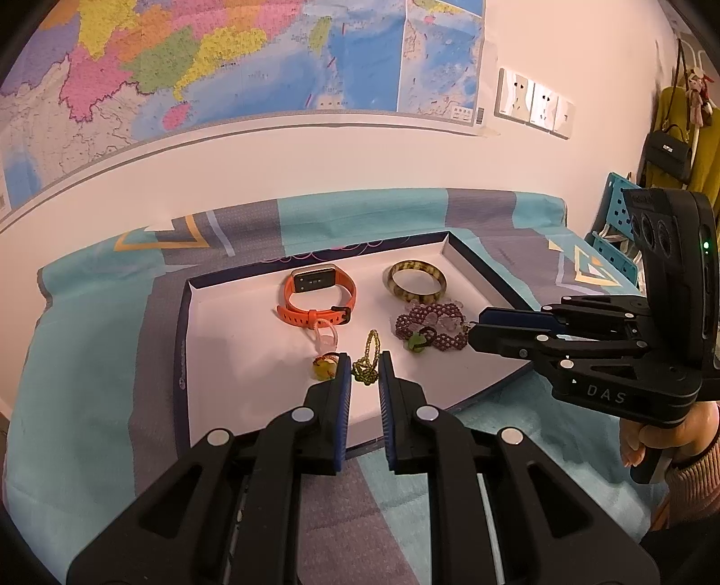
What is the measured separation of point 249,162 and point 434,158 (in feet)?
0.86

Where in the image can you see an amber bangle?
(417,281)

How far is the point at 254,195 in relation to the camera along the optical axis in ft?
1.06

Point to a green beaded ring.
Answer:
(367, 360)

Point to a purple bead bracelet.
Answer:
(430, 331)

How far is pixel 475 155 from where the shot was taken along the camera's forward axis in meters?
0.39

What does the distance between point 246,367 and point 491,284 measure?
24.8 centimetres

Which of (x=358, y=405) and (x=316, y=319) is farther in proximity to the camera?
(x=316, y=319)

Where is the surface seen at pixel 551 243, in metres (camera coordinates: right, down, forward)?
(0.331, -0.083, 0.398)

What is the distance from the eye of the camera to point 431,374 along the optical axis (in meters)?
0.21

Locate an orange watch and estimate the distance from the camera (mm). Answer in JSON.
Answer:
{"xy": [317, 295], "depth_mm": 264}

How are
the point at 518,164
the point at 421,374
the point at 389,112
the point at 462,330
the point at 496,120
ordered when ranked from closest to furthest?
the point at 421,374 → the point at 462,330 → the point at 389,112 → the point at 496,120 → the point at 518,164

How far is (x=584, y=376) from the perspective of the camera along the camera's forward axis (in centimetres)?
8.8

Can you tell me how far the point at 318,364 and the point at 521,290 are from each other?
25.1 centimetres

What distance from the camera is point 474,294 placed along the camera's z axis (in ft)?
0.92

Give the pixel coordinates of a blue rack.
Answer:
(617,234)

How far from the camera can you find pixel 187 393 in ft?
0.51

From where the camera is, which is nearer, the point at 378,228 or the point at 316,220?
the point at 316,220

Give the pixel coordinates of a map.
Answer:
(203,68)

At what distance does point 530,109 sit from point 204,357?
1.956ft

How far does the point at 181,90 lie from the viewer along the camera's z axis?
19.9 centimetres

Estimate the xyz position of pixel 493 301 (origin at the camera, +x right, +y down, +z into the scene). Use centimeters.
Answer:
(13.9, 1.1, 27.1)

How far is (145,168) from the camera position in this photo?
0.779 feet
